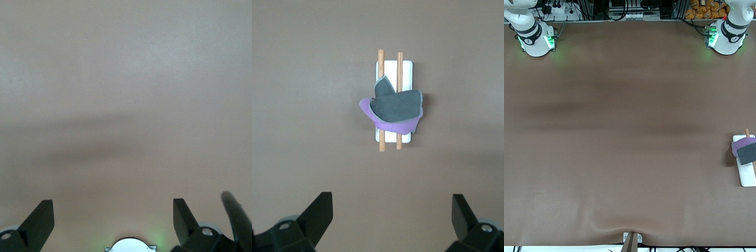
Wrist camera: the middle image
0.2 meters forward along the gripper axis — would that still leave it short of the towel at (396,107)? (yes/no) yes
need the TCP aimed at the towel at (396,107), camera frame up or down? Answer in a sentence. In the wrist camera image, pointing straight at the towel at (396,107) requires the gripper to move up.
